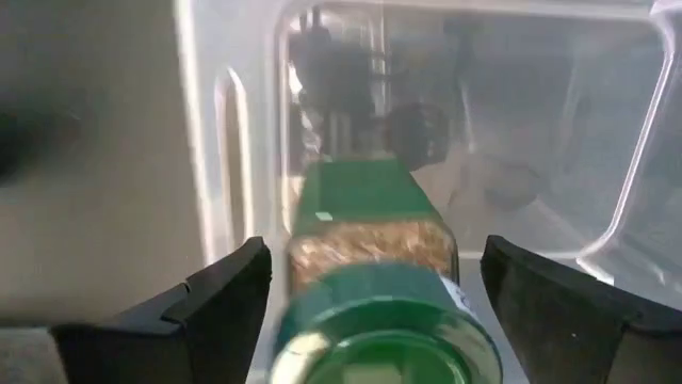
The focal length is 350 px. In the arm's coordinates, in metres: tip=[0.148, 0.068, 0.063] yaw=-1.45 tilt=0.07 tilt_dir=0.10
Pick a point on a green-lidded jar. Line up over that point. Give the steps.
Green-lidded jar: at (379, 325)
Going straight down, the gripper lands at: (375, 257)
Gap right in the picture ≈ -0.003 m
Gap up in the picture ≈ 0.009 m, ignoring height (the point only appears below the landing spot because of the viewpoint)
Picture right, in the arm's axes = (cos(yaw), sin(yaw)) = (cos(-1.45), sin(-1.45)) = (0.121, -0.993)
Picture up, in the arm's axes = (-sin(yaw), cos(yaw)) = (0.993, 0.121)
Move = gap right × picture right + gap up × picture up = -0.003 × (0.121, -0.993) + 0.009 × (0.993, 0.121) = (0.009, 0.004) m
Target = tip + move = (0.148, 0.068) + (0.009, 0.004) = (0.157, 0.072) m
Length of the move = √(0.009² + 0.004²) = 0.010 m
Already lined up (within 0.02 m)? 0.010 < 0.02, so yes
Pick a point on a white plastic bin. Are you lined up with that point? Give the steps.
White plastic bin: at (540, 78)
Going straight down, the gripper lands at: (375, 257)
Gap right in the picture ≈ 0.081 m
Gap up in the picture ≈ 0.058 m
Picture right, in the arm's axes = (cos(yaw), sin(yaw)) = (cos(-1.45), sin(-1.45)) = (0.121, -0.993)
Picture up, in the arm's axes = (-sin(yaw), cos(yaw)) = (0.993, 0.121)
Move = gap right × picture right + gap up × picture up = 0.081 × (0.121, -0.993) + 0.058 × (0.993, 0.121) = (0.067, -0.073) m
Target = tip + move = (0.148, 0.068) + (0.067, -0.073) = (0.215, -0.005) m
Length of the move = √(0.067² + (-0.073)²) = 0.099 m
Lined up (within 0.02 m)? 0.099 ≥ 0.02, so no
